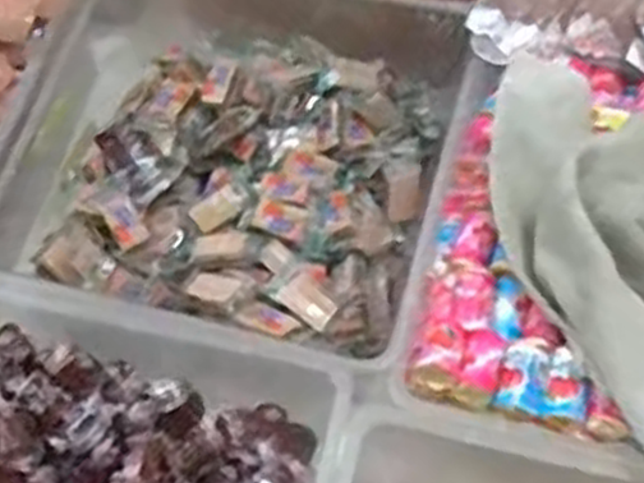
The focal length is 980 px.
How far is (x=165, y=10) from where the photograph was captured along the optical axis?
854 mm

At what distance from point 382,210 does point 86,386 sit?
252mm

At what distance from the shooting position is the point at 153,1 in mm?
850

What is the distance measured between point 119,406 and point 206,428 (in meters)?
0.06

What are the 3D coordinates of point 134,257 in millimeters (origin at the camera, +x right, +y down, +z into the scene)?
(-135, 11, 704)

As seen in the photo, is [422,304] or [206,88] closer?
[422,304]

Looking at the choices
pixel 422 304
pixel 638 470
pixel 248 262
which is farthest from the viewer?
pixel 248 262

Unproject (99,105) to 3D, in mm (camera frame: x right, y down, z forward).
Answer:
(-199, -121, 871)

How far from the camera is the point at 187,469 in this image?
2.248ft

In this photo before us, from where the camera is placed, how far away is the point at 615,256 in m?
0.56

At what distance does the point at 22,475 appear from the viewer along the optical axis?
645 mm

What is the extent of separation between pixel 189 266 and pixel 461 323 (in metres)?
0.21

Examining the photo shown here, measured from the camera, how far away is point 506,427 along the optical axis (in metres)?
0.59

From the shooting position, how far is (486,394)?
23.21 inches

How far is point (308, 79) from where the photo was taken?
0.75m

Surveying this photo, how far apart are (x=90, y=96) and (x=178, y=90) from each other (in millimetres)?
151

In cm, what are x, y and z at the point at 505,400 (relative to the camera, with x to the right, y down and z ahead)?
(10.8, 9.4, 58.1)

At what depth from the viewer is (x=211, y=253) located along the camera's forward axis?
71.0 centimetres

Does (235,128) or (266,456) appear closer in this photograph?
(266,456)

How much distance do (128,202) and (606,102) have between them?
1.127ft

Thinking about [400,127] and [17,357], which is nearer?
[17,357]

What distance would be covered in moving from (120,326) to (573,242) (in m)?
0.30

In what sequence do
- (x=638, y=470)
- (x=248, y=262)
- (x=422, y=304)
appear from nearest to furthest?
(x=638, y=470) → (x=422, y=304) → (x=248, y=262)
